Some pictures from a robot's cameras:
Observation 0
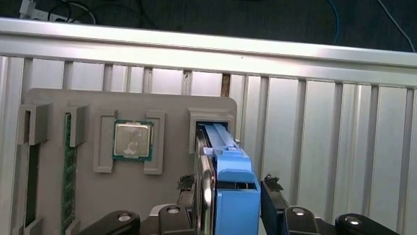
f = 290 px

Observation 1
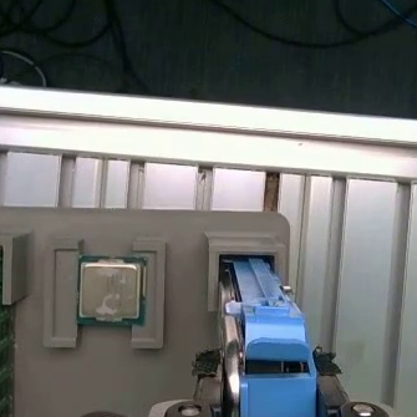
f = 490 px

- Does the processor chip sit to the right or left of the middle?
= left
